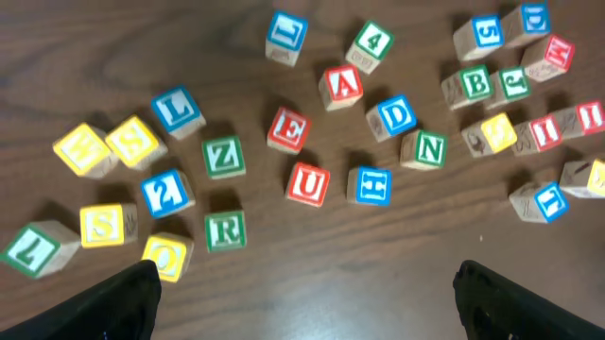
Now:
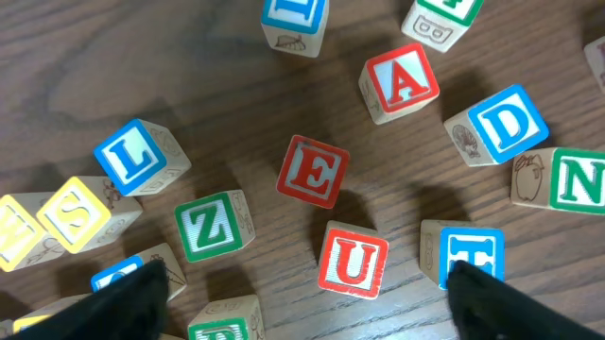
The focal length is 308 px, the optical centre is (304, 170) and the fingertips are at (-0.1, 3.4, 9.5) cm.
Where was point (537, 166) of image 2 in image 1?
[411, 141]
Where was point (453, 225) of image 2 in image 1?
[365, 169]
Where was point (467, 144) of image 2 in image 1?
[376, 126]
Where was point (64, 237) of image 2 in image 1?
[124, 155]
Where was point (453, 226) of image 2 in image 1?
[365, 168]
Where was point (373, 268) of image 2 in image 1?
[321, 187]
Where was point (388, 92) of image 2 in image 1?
[335, 89]
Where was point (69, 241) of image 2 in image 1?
[127, 158]
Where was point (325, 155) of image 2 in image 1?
[297, 120]
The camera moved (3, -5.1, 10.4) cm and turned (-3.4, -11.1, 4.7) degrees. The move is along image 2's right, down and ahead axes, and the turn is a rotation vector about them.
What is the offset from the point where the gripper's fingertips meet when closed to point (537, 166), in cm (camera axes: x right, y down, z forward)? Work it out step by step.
Same point in image 1: (411, 141)
Lens distortion: small
Without the rotation = (411, 141) rotated by (3.4, 11.1, -4.7) degrees = (481, 107)
Parallax in y = 107 - 166 = -59 px
Pixels from centre = 107 - 170 = -63 px
Depth = (focal length * move down - pixels from centre * move ahead) / parallax = (308 * (-5.1) - (-63) * 10.4) / (-59) = (-1570.8 - (-655.2)) / (-59) = -915.6 / (-59) = 15.5 cm
Right of the camera ≈ 11.9 cm
Down from the camera ≈ -0.2 cm
From the fingertips = (right, down, depth) - fingertips = (11.9, -0.2, 15.5) - (-0.1, 3.4, 9.5) = (12.0, -3.6, 6.0) cm
Between the fingers? no
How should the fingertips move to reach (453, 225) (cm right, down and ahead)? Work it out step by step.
Same point in image 1: (365, 169)
Lens distortion: small
Without the rotation = (365, 169) rotated by (3.4, 11.1, -4.7) degrees = (429, 142)
Parallax in y = 142 - 225 = -83 px
Pixels from centre = 142 - 170 = -28 px
Depth = (focal length * move down - pixels from centre * move ahead) / parallax = (308 * (-5.1) - (-28) * 10.4) / (-83) = (-1570.8 - (-291.2)) / (-83) = -1279.6 / (-83) = 15.4 cm
Right of the camera = (x - centre x) * depth / focal length = (453 - 304) * 15.4 / 308 = 7.4 cm
Down from the camera = (y - centre y) * depth / focal length = (225 - 170) * 15.4 / 308 = 2.8 cm
From the fingertips = (right, down, depth) - fingertips = (7.4, 2.8, 15.4) - (-0.1, 3.4, 9.5) = (7.5, -0.6, 5.9) cm
Between the fingers? no
